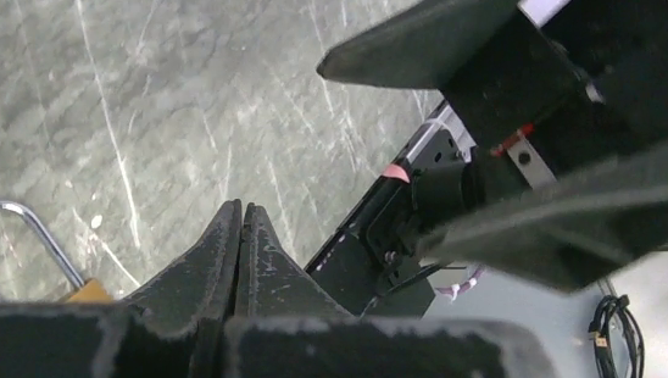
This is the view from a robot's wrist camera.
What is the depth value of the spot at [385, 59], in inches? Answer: 8.0
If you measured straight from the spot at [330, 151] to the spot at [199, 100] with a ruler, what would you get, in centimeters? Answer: 14.1
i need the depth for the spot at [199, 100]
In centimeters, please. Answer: 38.4
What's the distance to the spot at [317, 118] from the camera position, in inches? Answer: 18.7
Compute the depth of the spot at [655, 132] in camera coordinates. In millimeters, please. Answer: 193
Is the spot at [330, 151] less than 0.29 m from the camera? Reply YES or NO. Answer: NO.
